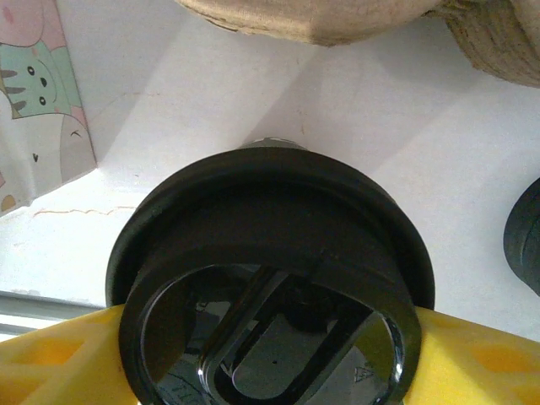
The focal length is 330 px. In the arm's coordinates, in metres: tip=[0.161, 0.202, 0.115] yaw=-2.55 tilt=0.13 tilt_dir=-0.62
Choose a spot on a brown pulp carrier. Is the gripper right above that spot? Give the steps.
Brown pulp carrier: at (312, 21)
Where the gripper would land: (273, 321)
Offset right in the image ≈ 0.009 m
Offset up in the image ≈ 0.080 m
Image right, in the arm's axes = (cos(yaw), sin(yaw)) = (cos(-2.55), sin(-2.55)) = (-0.830, -0.558)
Image up, in the arm's axes = (-sin(yaw), cos(yaw)) = (0.558, -0.830)
Move = offset right × image right + offset up × image up = 0.009 × (-0.830, -0.558) + 0.080 × (0.558, -0.830) = (0.037, -0.071) m
New position = tip + move = (0.161, 0.202) + (0.037, -0.071) = (0.198, 0.131) m
Distance to move = √(0.037² + (-0.071)²) = 0.080 m
Lined up (within 0.02 m)? 0.080 ≥ 0.02, so no
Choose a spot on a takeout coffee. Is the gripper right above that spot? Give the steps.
Takeout coffee: at (270, 278)
Where the gripper would land: (273, 321)
Offset right in the image ≈ 0.000 m
Offset up in the image ≈ 0.018 m
Image right, in the arm's axes = (cos(yaw), sin(yaw)) = (cos(-2.55), sin(-2.55)) = (-0.830, -0.558)
Image up, in the arm's axes = (-sin(yaw), cos(yaw)) = (0.558, -0.830)
Move = offset right × image right + offset up × image up = 0.000 × (-0.830, -0.558) + 0.018 × (0.558, -0.830) = (0.010, -0.015) m
New position = tip + move = (0.161, 0.202) + (0.010, -0.015) = (0.171, 0.187) m
Distance to move = √(0.010² + (-0.015)²) = 0.018 m
Lined up (within 0.02 m)? 0.018 < 0.02, so yes
